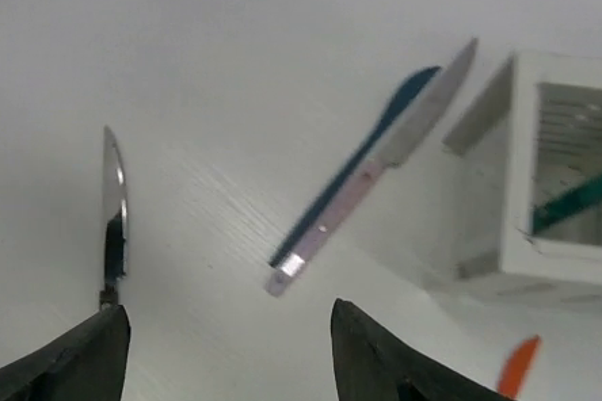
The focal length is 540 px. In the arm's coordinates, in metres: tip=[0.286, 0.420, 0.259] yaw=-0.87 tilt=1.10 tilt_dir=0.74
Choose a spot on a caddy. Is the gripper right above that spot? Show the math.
Caddy: at (571, 260)
Going straight down, the gripper lands at: (266, 343)
Error right in the picture: about 0.142 m
Error up in the picture: about 0.029 m
Picture right, in the arm's axes = (cos(yaw), sin(yaw)) = (cos(-0.87), sin(-0.87)) = (0.645, -0.764)
Picture up, in the arm's axes = (-sin(yaw), cos(yaw)) = (0.764, 0.645)
Move = error right * picture right + error up * picture up = 0.142 * (0.645, -0.764) + 0.029 * (0.764, 0.645) = (0.114, -0.090) m
Goal = tip + move = (0.286, 0.420) + (0.114, -0.090) = (0.400, 0.330) m
Distance to move = sqrt(0.114^2 + (-0.090)^2) = 0.145 m
Lined up (within 0.02 m)? 0.145 >= 0.02, so no
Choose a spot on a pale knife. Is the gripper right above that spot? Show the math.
Pale knife: at (334, 220)
Going straight down, the gripper lands at: (266, 343)
Error right in the picture: about 0.049 m
Error up in the picture: about 0.083 m
Picture right, in the arm's axes = (cos(yaw), sin(yaw)) = (cos(-0.87), sin(-0.87)) = (0.645, -0.764)
Picture up, in the arm's axes = (-sin(yaw), cos(yaw)) = (0.764, 0.645)
Move = error right * picture right + error up * picture up = 0.049 * (0.645, -0.764) + 0.083 * (0.764, 0.645) = (0.095, 0.016) m
Goal = tip + move = (0.286, 0.420) + (0.095, 0.016) = (0.381, 0.436) m
Distance to move = sqrt(0.095^2 + 0.016^2) = 0.096 m
Lined up (within 0.02 m)? 0.096 >= 0.02, so no
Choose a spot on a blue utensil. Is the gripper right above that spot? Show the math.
Blue utensil: at (408, 98)
Going straight down, the gripper lands at: (266, 343)
Error right in the picture: about 0.105 m
Error up in the picture: about 0.171 m
Picture right, in the arm's axes = (cos(yaw), sin(yaw)) = (cos(-0.87), sin(-0.87)) = (0.645, -0.764)
Picture up, in the arm's axes = (-sin(yaw), cos(yaw)) = (0.764, 0.645)
Move = error right * picture right + error up * picture up = 0.105 * (0.645, -0.764) + 0.171 * (0.764, 0.645) = (0.198, 0.030) m
Goal = tip + move = (0.286, 0.420) + (0.198, 0.030) = (0.484, 0.450) m
Distance to move = sqrt(0.198^2 + 0.030^2) = 0.200 m
Lined up (within 0.02 m)? 0.200 >= 0.02, so no
